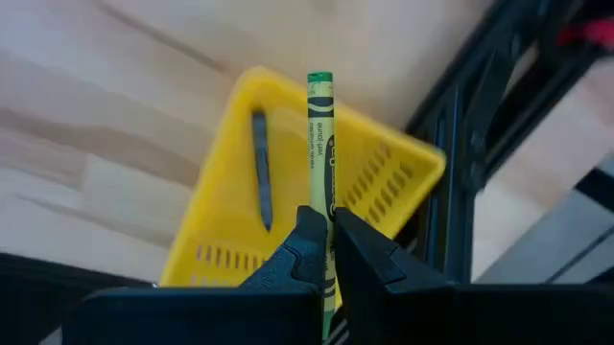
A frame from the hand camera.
Operator: What is the distance between the camera and the yellow-green crayon near [321, 134]? No need to be exact.
Robot: Around 96 millimeters.
Operator: Depth ordering question: the yellow tray near [389, 182] in front of the spot at pixel [177, 29] relative to the camera? Reply YES or NO.
Robot: NO.
Operator: Please give distance of the yellow-green crayon near [321, 134] from the yellow tray near [389, 182]. No need to be exact.
Robot: Around 114 millimeters.
Operator: Answer this for the image: the spot at pixel [411, 115] closer to the camera than the spot at pixel [142, 272]? Reply YES or NO.
Robot: YES.
Operator: How much extra distance from the camera does the spot at pixel [365, 159] have compared with the spot at pixel [353, 80]? No need to be exact.
Robot: Around 30 millimeters.
Operator: 80 millimeters: is the spot at pixel [233, 76] farther than that from the camera? Reply YES or NO.
Robot: YES.
Operator: what is distance of the spot at pixel [431, 76] to the camera
No need to be exact.
Robot: Around 197 millimeters.
